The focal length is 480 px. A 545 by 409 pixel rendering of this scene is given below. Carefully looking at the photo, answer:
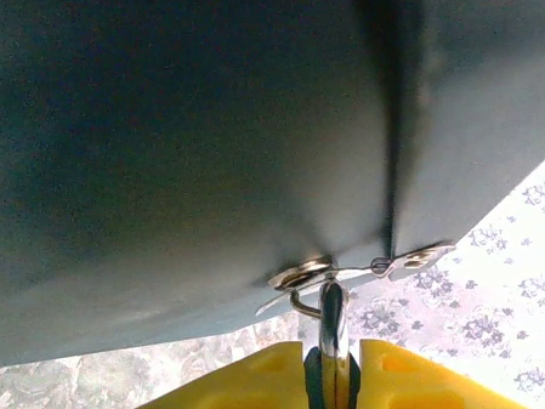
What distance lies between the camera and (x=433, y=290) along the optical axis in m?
0.60

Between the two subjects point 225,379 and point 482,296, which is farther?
point 482,296

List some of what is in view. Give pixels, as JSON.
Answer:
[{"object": "dark box", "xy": [174, 81]}]

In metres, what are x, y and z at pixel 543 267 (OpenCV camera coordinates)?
(0.339, 0.080, 0.565)

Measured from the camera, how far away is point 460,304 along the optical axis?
0.59 m

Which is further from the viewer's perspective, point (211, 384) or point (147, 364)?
point (147, 364)

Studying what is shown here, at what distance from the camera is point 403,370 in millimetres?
77

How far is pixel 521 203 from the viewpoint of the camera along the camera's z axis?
0.57 meters

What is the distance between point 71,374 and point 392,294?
494 millimetres

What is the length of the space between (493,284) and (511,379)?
0.12 metres

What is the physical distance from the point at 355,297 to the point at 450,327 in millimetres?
127

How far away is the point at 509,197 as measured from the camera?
57.9 centimetres

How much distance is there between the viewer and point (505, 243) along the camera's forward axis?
1.895 feet

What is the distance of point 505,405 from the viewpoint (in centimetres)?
6.4

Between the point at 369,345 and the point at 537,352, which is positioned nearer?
the point at 369,345

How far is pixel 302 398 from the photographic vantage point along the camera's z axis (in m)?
0.07

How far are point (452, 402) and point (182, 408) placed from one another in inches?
1.53

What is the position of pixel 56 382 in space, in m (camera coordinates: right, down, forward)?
(-0.071, 0.059, 0.166)
